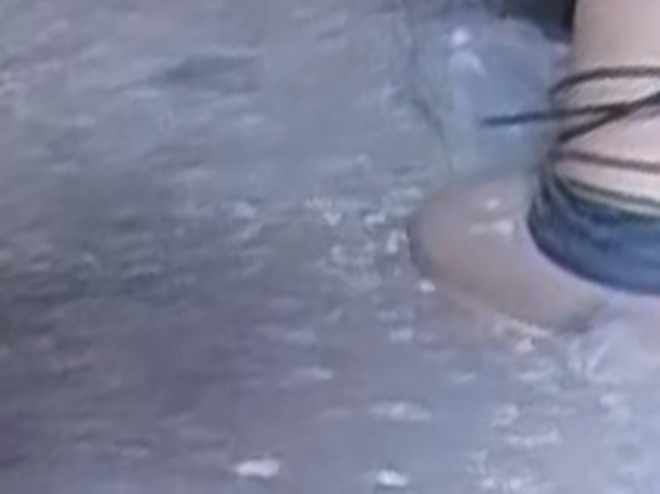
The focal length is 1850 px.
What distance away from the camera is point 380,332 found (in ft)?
3.380

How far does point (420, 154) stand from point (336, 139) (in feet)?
0.232

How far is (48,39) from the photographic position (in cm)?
146.4

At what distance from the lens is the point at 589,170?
1.046 metres

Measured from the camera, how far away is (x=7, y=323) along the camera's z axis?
1.010 meters

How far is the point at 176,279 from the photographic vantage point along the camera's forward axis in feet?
3.518

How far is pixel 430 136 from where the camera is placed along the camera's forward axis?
1322 mm

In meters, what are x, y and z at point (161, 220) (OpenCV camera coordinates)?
(-0.108, -0.017, 1.174)

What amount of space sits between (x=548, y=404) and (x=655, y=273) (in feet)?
0.417

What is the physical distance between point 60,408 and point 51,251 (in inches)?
6.96

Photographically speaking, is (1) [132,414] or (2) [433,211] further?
(2) [433,211]

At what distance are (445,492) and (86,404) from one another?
191 mm

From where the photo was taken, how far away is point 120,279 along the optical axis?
107.6 cm

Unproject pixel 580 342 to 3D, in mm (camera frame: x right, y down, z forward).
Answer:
(133, 51, 1003)

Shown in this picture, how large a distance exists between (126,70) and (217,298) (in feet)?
1.352

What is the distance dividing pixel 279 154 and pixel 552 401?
376 millimetres

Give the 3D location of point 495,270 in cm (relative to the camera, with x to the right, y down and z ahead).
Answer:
(9.6, 1.3, 109.1)

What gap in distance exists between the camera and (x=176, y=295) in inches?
41.48

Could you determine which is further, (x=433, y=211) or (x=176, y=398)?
(x=433, y=211)

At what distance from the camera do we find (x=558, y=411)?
964 millimetres

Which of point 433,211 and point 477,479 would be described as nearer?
point 477,479
